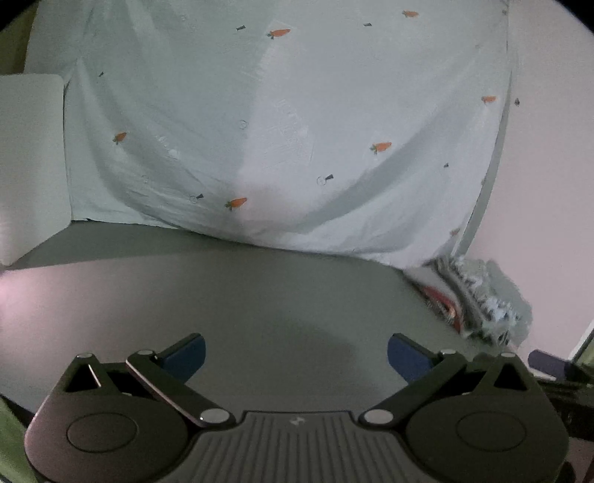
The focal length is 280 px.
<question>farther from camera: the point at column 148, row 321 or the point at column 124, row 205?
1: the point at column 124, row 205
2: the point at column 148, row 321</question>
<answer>1</answer>
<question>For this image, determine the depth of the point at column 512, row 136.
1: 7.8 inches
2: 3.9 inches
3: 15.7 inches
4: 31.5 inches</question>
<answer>4</answer>
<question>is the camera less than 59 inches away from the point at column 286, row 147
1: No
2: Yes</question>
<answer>2</answer>
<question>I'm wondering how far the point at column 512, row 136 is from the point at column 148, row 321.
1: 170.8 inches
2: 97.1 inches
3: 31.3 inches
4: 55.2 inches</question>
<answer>4</answer>
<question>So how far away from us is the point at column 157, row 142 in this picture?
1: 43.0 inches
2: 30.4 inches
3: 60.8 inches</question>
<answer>2</answer>
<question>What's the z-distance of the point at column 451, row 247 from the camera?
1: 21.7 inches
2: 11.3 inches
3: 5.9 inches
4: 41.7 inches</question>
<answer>4</answer>
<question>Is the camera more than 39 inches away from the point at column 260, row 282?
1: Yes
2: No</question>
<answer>2</answer>
